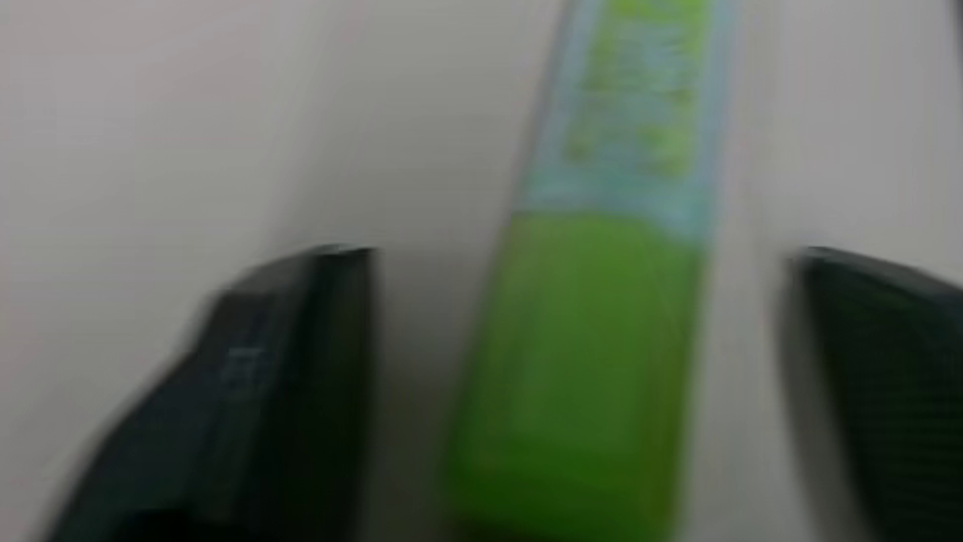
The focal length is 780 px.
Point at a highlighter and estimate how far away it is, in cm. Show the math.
Position in the image: (609, 216)
Endpoints: (518, 203), (710, 228)
Size in pixels = √((710 − 518)² + (228 − 203)²) = 194 px
True size ≈ 2.3 cm
Depth = focal length × true size ÷ size in pixels = 780 × 2.3 ÷ 194 = 9.2 cm
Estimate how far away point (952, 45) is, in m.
0.127
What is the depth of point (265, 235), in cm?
10.5
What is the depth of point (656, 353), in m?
0.081
